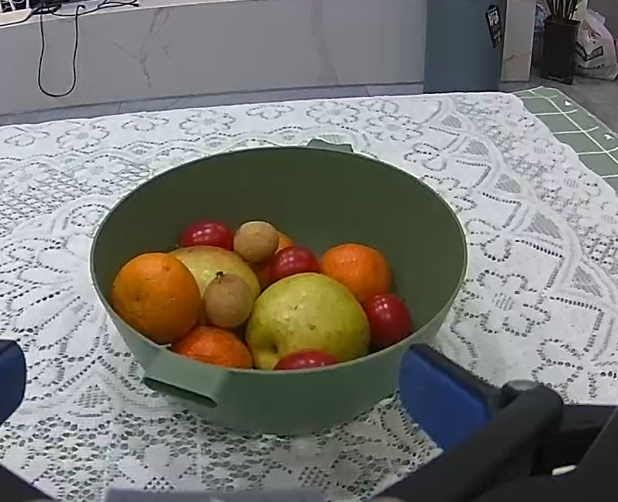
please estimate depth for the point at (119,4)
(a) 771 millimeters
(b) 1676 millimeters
(b)
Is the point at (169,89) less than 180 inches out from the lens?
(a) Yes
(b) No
(a)
